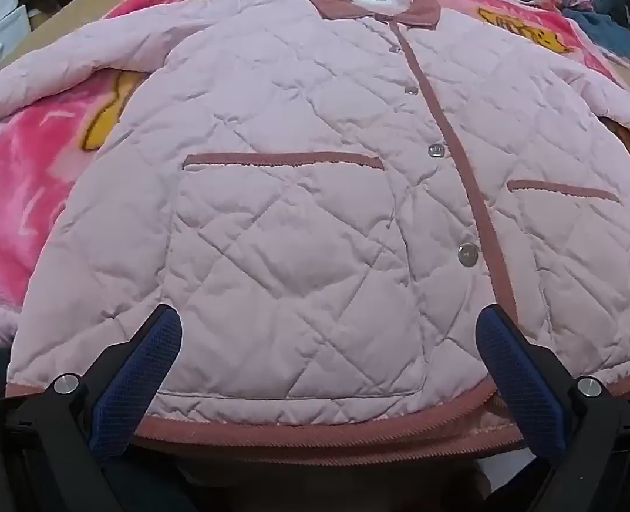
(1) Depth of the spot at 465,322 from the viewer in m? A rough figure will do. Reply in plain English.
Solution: The z-distance from the camera to the spot at 465,322 is 0.20 m.
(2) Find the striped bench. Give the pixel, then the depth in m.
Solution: This photo doesn't show any striped bench.
